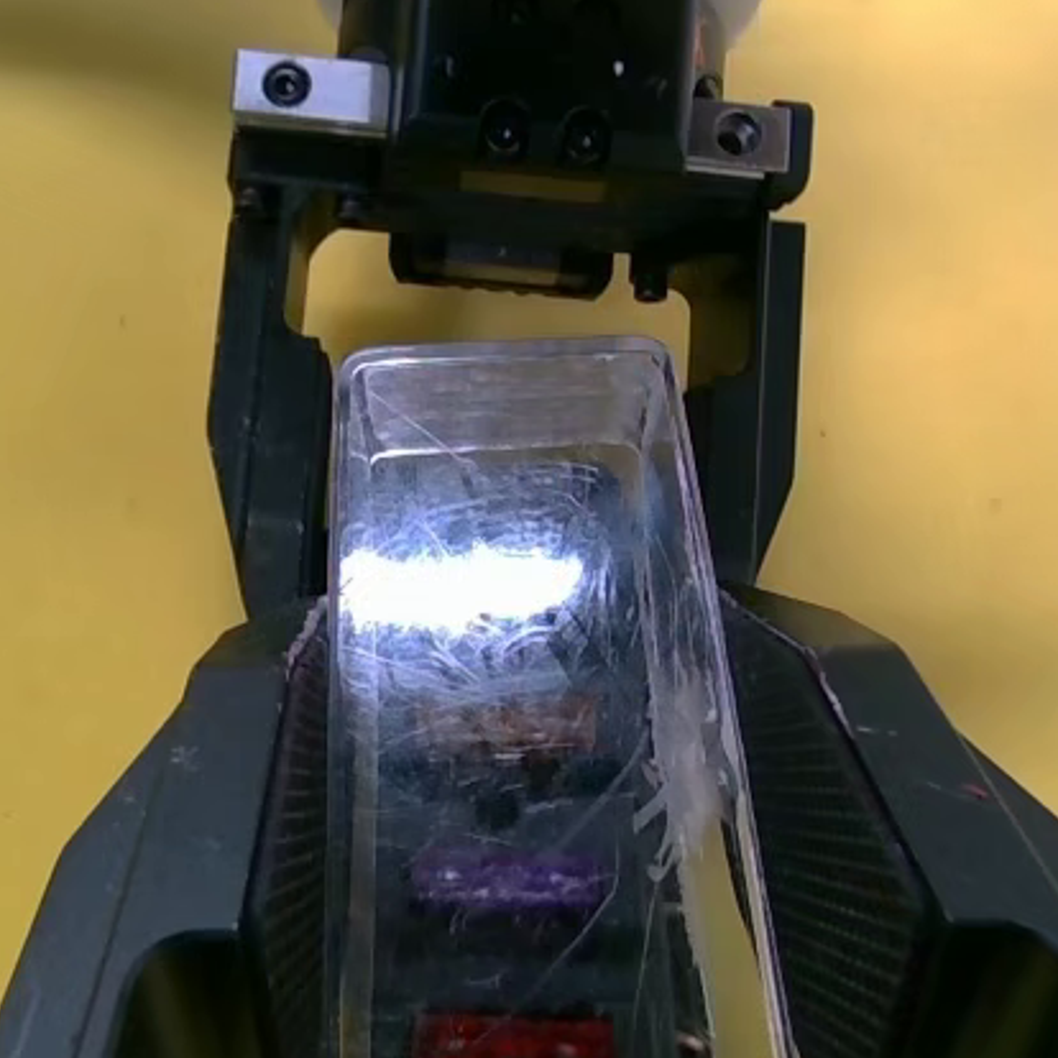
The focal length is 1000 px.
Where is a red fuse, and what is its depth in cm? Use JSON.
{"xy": [509, 1041], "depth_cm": 7.8}
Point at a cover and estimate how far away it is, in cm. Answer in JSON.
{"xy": [504, 693], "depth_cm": 9.2}
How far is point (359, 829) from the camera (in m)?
0.085
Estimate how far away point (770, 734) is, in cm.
7.9
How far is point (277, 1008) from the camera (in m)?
0.062
